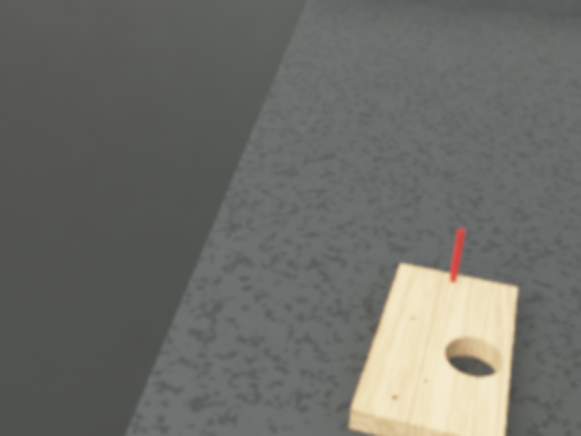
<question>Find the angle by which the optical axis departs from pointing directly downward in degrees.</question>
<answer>58 degrees</answer>
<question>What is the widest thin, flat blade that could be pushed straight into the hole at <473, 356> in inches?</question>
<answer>1.7 inches</answer>
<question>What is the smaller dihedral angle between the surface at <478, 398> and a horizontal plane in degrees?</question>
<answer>0 degrees</answer>
